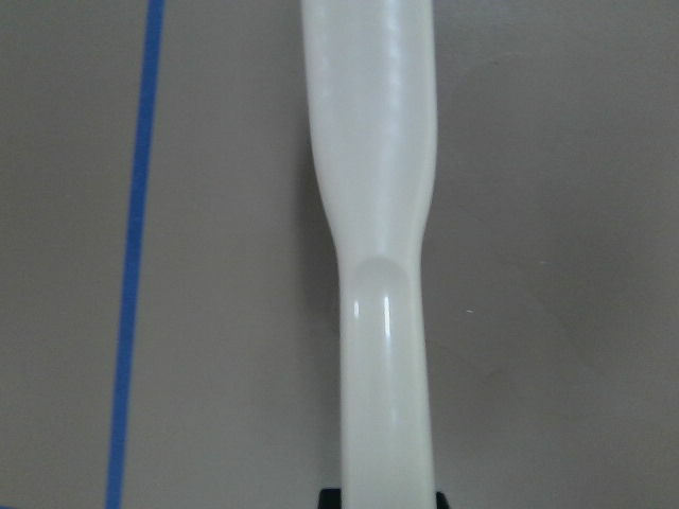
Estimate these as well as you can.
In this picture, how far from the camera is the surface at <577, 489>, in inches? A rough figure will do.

11 in.

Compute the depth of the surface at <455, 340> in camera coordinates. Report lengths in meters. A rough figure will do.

0.28 m.

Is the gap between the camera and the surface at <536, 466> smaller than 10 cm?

No.

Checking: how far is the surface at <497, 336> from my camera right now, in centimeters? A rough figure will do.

27 cm.

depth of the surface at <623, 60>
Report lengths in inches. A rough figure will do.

10 in.

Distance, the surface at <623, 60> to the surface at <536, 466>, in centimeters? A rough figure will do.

23 cm.

